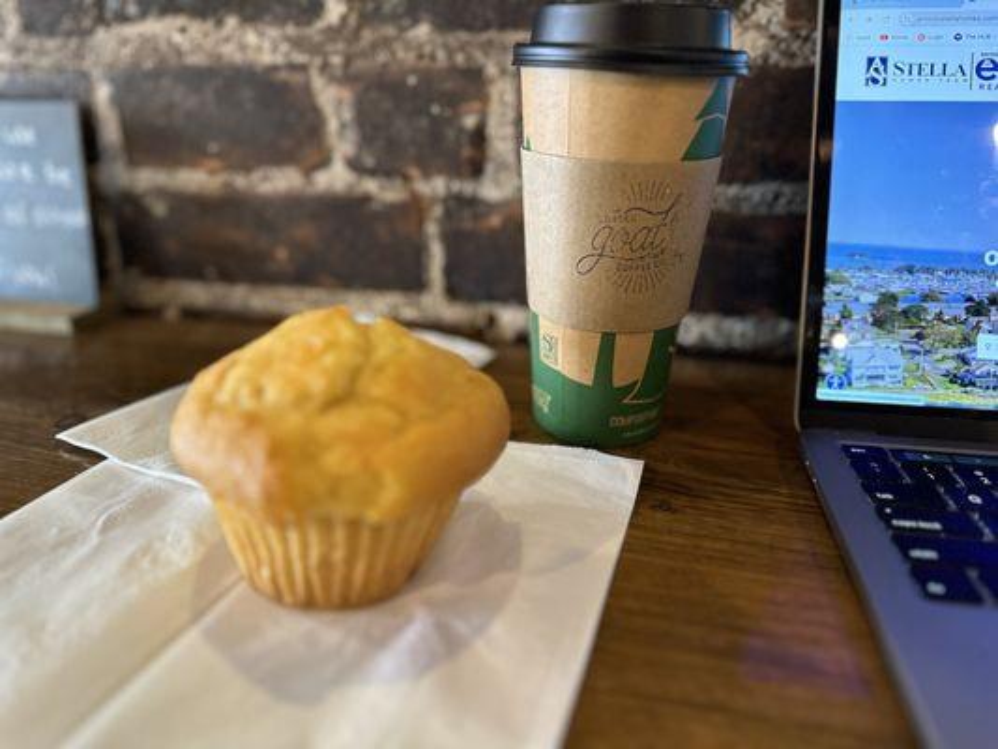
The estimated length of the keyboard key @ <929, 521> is 31 mm.
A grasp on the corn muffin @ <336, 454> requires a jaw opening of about 83 mm.
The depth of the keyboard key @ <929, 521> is 381 mm.
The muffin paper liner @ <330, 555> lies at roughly 348 mm from the camera.
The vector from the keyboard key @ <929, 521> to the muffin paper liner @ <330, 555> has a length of 184 mm.
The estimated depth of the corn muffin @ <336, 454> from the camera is 339 mm.
